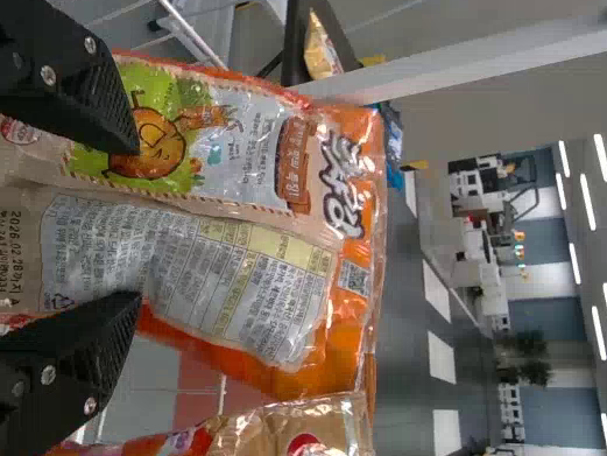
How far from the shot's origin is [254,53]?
7.176 feet

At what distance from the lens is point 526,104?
6.242 feet

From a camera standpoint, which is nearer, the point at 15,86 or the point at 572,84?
the point at 15,86

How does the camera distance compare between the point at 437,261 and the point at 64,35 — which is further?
the point at 437,261

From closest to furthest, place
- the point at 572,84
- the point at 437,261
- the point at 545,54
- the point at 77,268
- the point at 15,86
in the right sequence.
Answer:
the point at 15,86 → the point at 77,268 → the point at 545,54 → the point at 572,84 → the point at 437,261

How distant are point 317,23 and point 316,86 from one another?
3.217ft

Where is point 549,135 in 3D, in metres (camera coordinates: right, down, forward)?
(1.119, -0.420, 2.073)

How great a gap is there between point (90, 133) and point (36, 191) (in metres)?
0.030

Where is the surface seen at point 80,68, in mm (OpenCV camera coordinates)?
(-59, -43, 121)

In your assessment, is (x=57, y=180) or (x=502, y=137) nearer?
(x=57, y=180)

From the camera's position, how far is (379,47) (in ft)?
5.919

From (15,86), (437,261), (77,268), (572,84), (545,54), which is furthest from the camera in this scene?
(437,261)

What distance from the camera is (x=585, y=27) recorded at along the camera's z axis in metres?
0.213

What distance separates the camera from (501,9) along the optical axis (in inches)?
63.15

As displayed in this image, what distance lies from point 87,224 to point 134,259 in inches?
0.71

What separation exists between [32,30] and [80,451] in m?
0.140

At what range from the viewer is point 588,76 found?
174.5cm

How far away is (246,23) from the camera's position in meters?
2.259

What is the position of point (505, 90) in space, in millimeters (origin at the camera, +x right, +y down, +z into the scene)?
(813, -557, 1838)

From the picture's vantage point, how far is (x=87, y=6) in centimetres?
153.9

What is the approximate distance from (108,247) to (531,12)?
5.909 ft

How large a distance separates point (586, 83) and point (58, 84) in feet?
6.903

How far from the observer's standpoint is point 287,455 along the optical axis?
0.161 meters
